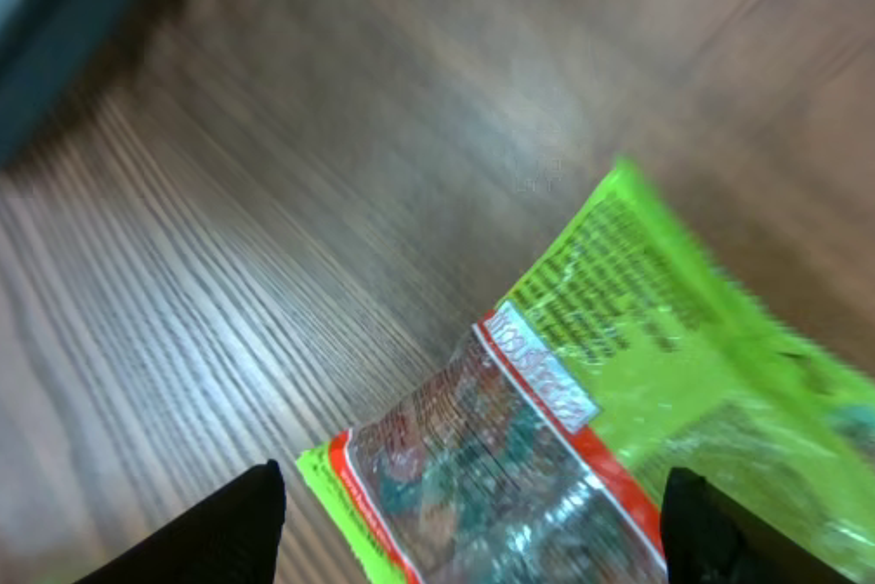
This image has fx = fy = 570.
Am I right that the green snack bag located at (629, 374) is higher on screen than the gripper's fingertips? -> Yep.
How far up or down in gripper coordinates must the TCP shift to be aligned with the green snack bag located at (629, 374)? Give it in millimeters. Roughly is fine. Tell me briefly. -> Shift 26 mm down.
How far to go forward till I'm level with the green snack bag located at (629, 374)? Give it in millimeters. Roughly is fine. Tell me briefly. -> About 75 mm, forward only.
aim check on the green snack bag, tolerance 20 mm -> nope
